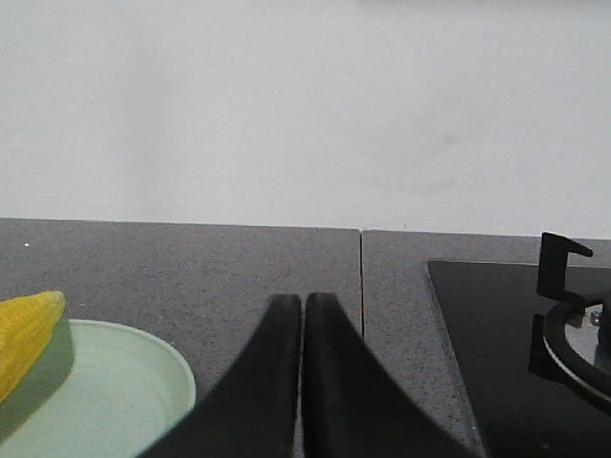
estimated depth of the spot at pixel (x=594, y=27) (centimeters): 57.6
the spot at pixel (x=540, y=169) depth (centimeters): 62.8
excess range of the spot at pixel (x=211, y=168) relative to the spot at pixel (x=406, y=391) (centimeters): 28.5
sensor-to-spot at pixel (x=523, y=87) distance (centimeters): 60.0
the spot at pixel (x=594, y=27) / the spot at pixel (x=523, y=87) distance (centimeters): 8.2
the spot at pixel (x=270, y=141) depth (from camera) (centimeters): 64.1
depth reading for the spot at pixel (x=451, y=141) (centimeters): 62.5
straight-line distance the spot at pixel (x=211, y=168) to the spot at pixel (x=540, y=169) (centimeters): 34.3
